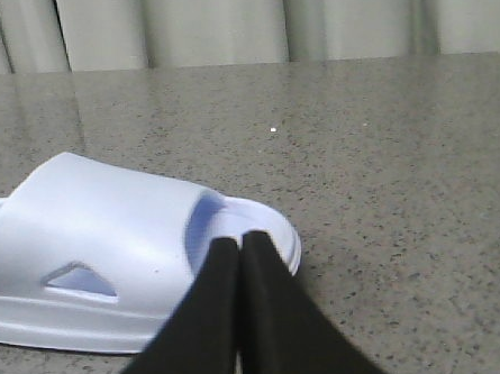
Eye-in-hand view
What side-to-side motion aligns the claw with the slipper at 81,261 in inches? Count left as positive. Answer: +2.5
Determine if the end effector, advanced 2 in along its pointing direction, would still be short of the slipper at 81,261. Answer: yes
